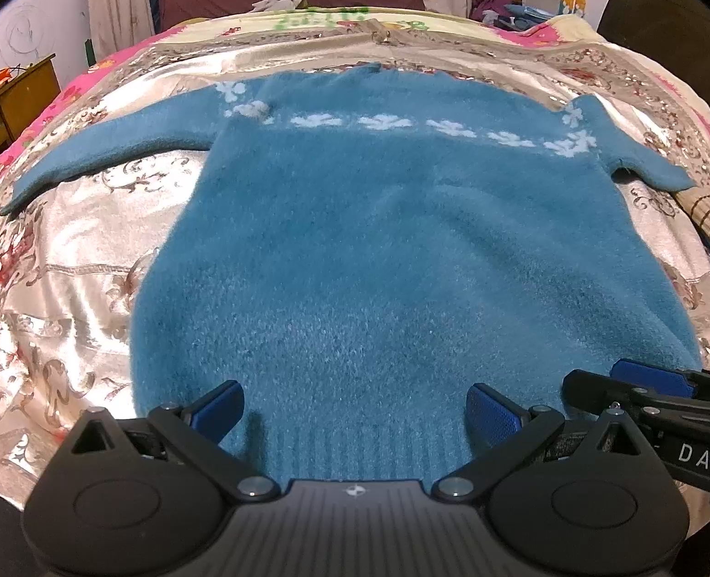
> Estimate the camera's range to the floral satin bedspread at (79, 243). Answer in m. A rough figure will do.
0.21
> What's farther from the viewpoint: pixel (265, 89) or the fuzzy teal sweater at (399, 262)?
pixel (265, 89)
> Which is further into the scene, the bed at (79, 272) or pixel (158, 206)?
pixel (158, 206)
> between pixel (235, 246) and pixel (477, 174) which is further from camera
pixel (477, 174)
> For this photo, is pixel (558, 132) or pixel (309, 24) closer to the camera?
pixel (558, 132)
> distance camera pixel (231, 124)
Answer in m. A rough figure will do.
0.29
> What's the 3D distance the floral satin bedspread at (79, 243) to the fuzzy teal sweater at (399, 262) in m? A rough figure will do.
0.25
